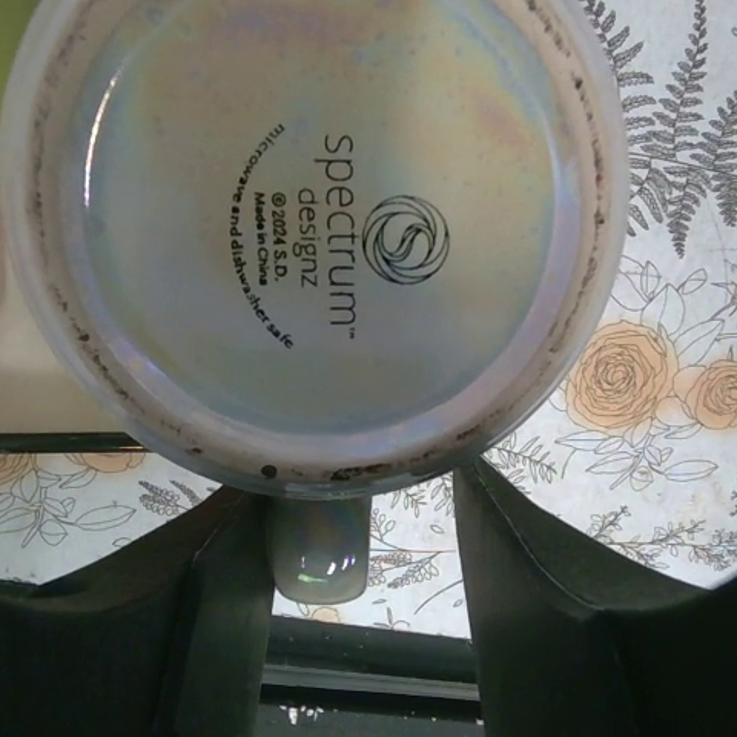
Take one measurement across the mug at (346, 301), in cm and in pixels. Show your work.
Real size: about 7.7 cm
Endpoints: (28, 301), (604, 301)
Size in pixels = 604 - 28 = 576 px
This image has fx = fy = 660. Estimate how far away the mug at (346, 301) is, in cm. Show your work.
Distance from the camera = focal length * real size / size in pixels = 660 * 7.7 / 576 = 8.8 cm
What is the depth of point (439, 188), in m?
0.08
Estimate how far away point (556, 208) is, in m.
0.09
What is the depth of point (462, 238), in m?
0.09
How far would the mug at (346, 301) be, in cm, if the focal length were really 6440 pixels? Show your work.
Distance from the camera = focal length * real size / size in pixels = 6440 * 7.7 / 576 = 86.1 cm
